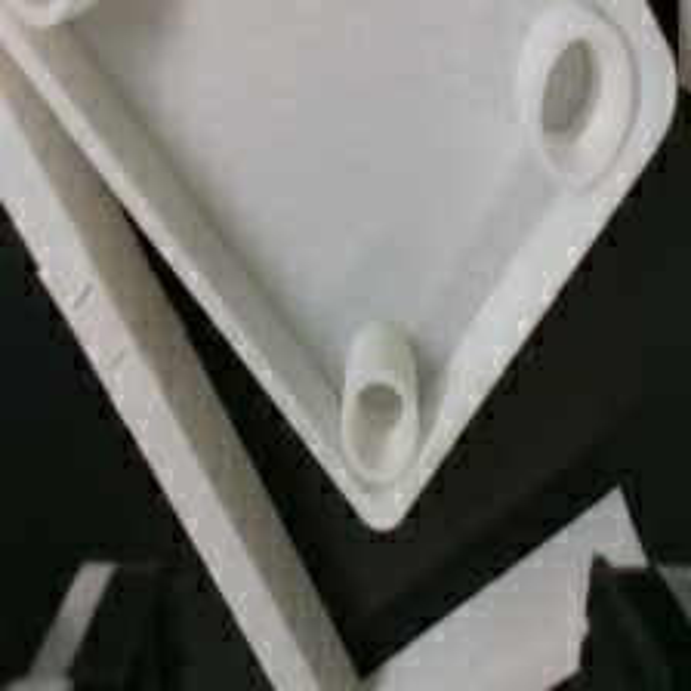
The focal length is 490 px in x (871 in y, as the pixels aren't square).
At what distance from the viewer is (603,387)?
0.225 meters

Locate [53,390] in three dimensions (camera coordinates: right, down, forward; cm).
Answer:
(-15.0, 1.4, 24.8)

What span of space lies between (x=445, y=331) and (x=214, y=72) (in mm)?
118

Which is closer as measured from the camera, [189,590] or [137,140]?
[137,140]

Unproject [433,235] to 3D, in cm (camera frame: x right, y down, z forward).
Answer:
(3.6, -2.5, 21.1)

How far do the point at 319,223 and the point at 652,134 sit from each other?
0.127 metres

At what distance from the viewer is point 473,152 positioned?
20.1 cm

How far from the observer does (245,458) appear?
24.3cm

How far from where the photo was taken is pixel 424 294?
21.9 cm

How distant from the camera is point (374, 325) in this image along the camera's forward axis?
0.223m

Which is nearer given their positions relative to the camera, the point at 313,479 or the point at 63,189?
the point at 63,189

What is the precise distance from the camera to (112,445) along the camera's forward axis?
0.254m

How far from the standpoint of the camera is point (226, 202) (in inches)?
8.45

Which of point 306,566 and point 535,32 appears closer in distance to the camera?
point 535,32

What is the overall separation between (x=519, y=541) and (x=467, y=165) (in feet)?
0.382

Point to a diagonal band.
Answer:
(124, 340)

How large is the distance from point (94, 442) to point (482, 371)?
0.197 m

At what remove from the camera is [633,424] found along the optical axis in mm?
229
